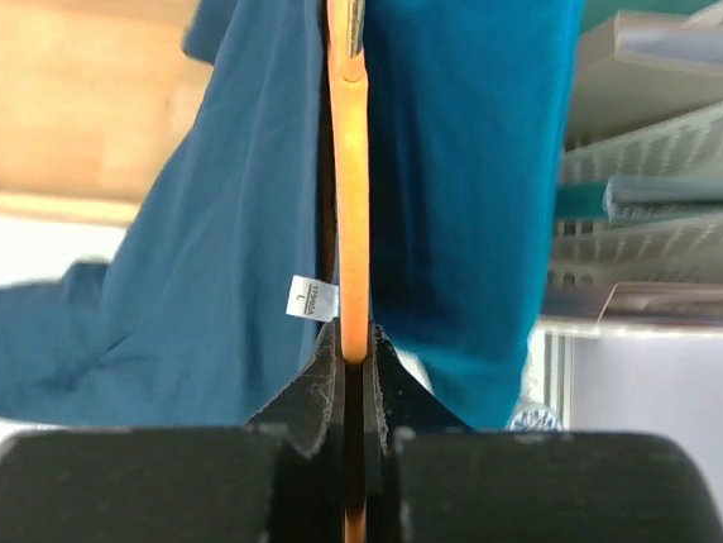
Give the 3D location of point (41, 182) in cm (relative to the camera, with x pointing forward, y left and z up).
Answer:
(47.3, 31.0, 8.6)

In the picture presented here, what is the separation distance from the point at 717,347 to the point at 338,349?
1.503 ft

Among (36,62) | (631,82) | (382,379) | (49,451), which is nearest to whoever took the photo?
(49,451)

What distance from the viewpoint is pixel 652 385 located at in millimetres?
502

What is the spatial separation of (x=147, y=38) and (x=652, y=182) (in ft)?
1.629

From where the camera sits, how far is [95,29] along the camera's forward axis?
50.0 cm

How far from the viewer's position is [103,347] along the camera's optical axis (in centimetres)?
43.8

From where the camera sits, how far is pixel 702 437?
445 mm

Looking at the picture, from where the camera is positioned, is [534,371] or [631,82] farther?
[534,371]

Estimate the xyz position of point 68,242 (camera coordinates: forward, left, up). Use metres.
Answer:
(0.477, 0.284, 0.028)

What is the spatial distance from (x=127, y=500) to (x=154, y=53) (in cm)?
57.3

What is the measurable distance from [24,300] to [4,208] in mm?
83

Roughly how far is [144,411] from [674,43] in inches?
17.94

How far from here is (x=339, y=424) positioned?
3.01 inches

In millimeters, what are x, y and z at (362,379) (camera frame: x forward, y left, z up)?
(100, 0, -22)

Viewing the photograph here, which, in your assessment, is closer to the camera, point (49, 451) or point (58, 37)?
point (49, 451)

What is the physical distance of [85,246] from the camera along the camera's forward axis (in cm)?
48.0

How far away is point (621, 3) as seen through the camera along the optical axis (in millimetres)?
413

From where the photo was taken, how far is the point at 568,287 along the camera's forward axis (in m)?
0.277

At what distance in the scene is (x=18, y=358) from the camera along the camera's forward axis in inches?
16.89

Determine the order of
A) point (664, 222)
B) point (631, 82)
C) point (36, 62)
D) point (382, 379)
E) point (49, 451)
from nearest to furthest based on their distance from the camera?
point (49, 451), point (382, 379), point (664, 222), point (631, 82), point (36, 62)

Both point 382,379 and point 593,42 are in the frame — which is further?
point 593,42
